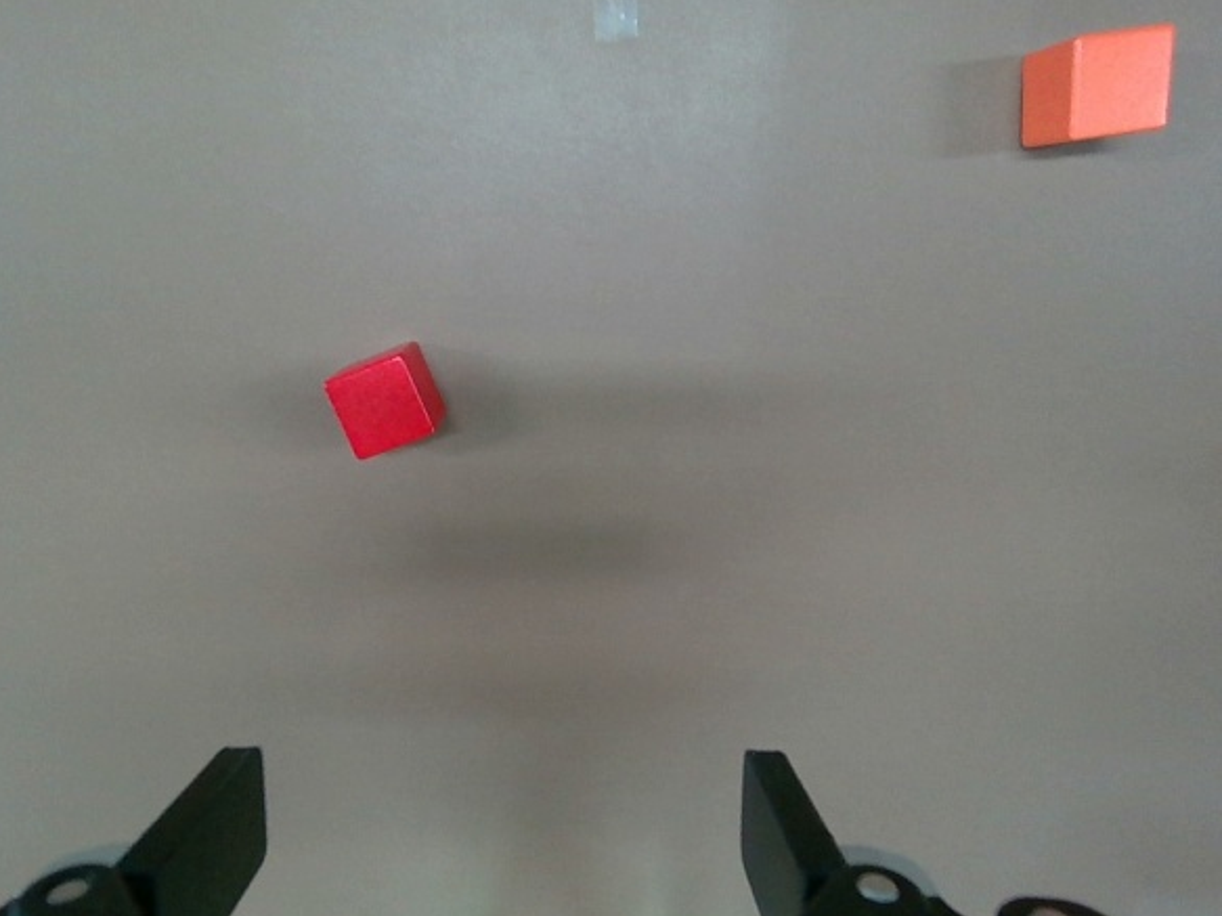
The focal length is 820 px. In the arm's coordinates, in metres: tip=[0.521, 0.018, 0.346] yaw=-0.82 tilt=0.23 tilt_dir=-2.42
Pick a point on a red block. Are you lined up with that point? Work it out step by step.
Red block: at (386, 399)
Spot straight below the gripper: (543, 386)
Offset right in the image ≈ -0.085 m
Offset up in the image ≈ 0.006 m
Image right, in the arm's axes = (cos(yaw), sin(yaw)) = (cos(-0.82), sin(-0.82)) = (0.682, -0.731)
Image up, in the arm's axes = (-sin(yaw), cos(yaw)) = (0.731, 0.682)
Move = offset right × image right + offset up × image up = -0.085 × (0.682, -0.731) + 0.006 × (0.731, 0.682) = (-0.054, 0.066) m
Goal = tip + move = (0.521, 0.018) + (-0.054, 0.066) = (0.467, 0.084) m
Length of the move = √((-0.054)² + 0.066²) = 0.085 m
Lined up (within 0.02 m)? 0.085 ≥ 0.02, so no
